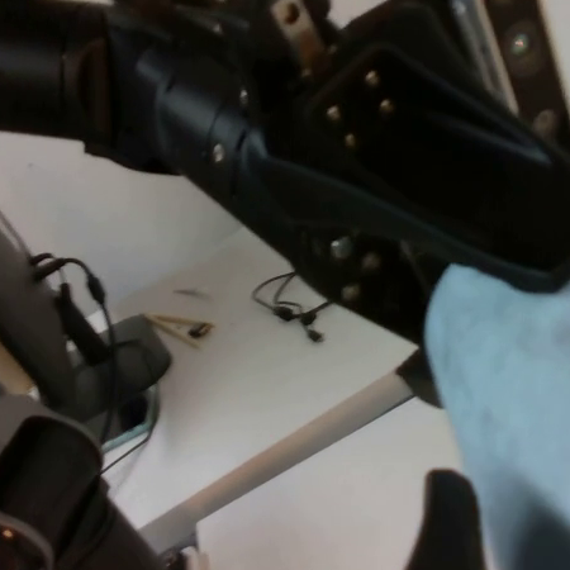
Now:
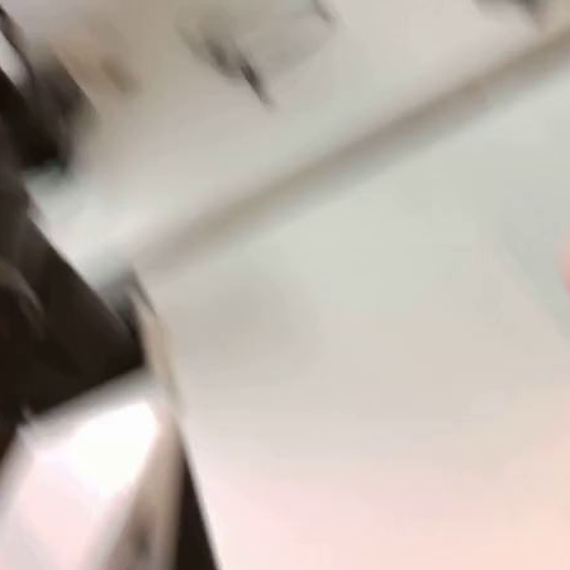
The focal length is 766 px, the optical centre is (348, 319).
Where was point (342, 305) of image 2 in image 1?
[383, 556]
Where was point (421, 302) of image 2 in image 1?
hidden
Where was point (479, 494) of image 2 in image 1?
out of view
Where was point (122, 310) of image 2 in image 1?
[170, 560]
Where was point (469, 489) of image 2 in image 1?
out of view
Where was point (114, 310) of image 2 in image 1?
[162, 560]
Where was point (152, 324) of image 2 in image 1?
out of view
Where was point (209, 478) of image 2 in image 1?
out of view
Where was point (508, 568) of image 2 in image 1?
out of view
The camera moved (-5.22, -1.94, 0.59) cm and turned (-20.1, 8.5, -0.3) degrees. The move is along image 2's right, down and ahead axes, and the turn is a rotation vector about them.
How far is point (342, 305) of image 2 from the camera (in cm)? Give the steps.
In image 1: (383, 556)
Lens distortion: small
With the camera's turn undone = (383, 556) rotated by (20.1, -8.5, 0.3) degrees = (268, 280)
Disparity in x = 268 − 342 = -74 px
Pixels from centre = 268 − 348 = -80 px
Depth = (focal length × move right − pixels from centre × move ahead) / disparity = (766 × (-5.22) − (-80) × 0.59) / (-74) = (-3998.52 − (-47.2)) / (-74) = -3951.32 / (-74) = 53.4 cm
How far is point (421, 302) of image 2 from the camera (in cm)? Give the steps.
In image 1: hidden, so can't triangulate
Depth by eye ≈ 51.3 cm
